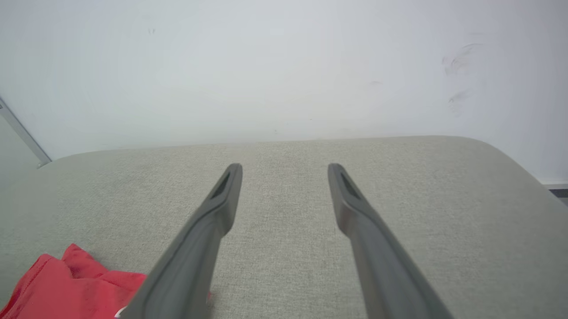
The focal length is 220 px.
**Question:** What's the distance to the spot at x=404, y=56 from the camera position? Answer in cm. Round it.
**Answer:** 49 cm

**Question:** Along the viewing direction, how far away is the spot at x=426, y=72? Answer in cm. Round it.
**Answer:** 50 cm

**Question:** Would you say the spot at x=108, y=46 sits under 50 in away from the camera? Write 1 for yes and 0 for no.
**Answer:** 1

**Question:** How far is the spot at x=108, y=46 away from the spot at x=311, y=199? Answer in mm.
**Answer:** 686 mm

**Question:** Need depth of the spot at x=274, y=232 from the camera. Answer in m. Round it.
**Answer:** 0.28 m

